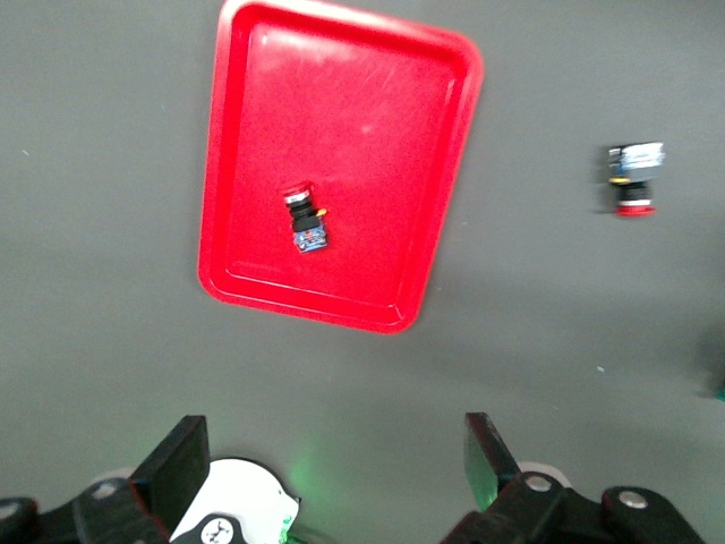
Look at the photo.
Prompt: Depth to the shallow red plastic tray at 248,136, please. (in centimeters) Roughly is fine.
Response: The depth is 49 centimeters.

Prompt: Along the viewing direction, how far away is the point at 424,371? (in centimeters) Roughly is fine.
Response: I'd estimate 59 centimeters.

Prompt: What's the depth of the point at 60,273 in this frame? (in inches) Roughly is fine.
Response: I'd estimate 22 inches.

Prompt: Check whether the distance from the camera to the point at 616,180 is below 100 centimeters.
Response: yes

